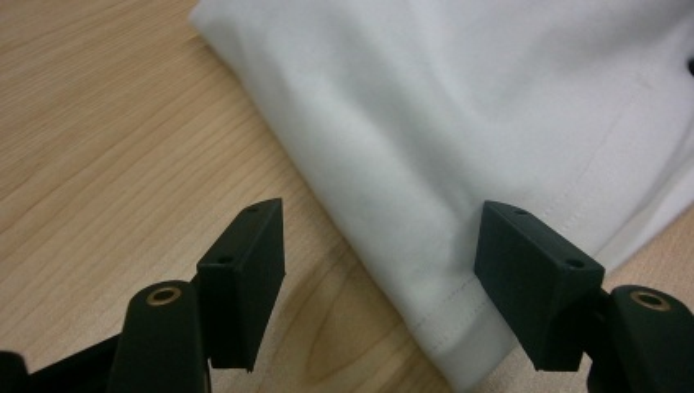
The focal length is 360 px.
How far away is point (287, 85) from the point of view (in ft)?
0.399

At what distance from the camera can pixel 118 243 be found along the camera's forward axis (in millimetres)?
120

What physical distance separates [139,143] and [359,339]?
0.383 feet

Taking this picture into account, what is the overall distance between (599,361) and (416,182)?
0.055 metres

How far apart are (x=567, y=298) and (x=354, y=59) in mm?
86

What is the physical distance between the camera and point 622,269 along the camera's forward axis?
0.098 meters

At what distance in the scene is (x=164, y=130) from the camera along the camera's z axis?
0.148m

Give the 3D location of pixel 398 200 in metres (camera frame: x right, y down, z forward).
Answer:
(0.014, 0.001, 0.096)

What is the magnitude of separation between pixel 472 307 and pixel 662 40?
0.383ft

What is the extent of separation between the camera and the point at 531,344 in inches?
2.67

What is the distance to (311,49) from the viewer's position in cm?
11.9

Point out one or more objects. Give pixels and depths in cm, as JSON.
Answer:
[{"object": "cloth", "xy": [459, 123], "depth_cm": 9.9}]

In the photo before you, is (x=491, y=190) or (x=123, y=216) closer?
(x=491, y=190)

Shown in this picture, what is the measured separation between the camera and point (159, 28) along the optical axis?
0.187 meters

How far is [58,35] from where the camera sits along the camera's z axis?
0.187m

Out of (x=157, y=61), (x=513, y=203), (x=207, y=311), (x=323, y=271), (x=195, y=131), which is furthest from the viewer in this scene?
(x=157, y=61)

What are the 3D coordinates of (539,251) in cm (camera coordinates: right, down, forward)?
(3.6, 1.0, 6.6)

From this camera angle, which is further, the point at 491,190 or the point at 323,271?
the point at 323,271
